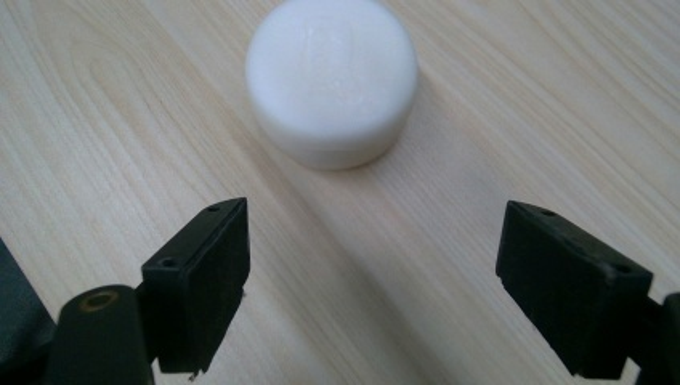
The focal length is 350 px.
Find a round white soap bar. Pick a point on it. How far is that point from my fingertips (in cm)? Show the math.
Where the fingertips would meet: at (367, 212), depth ≈ 11.2 cm
Round white soap bar: at (331, 66), depth ≈ 12.2 cm
Ahead = object depth − fingertip depth = 12.2 − 11.2 = 1.0 cm
Right of the fingertips ≈ -1.2 cm
Down from the fingertips ≈ -5.0 cm
Straight-line distance = √(ahead² + right² + down²) = √(1.0² + (-1.2)² + (-5.0)²) = 5.2 cm
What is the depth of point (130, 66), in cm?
16.0
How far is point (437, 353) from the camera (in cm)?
13.7
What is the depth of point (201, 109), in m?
0.156
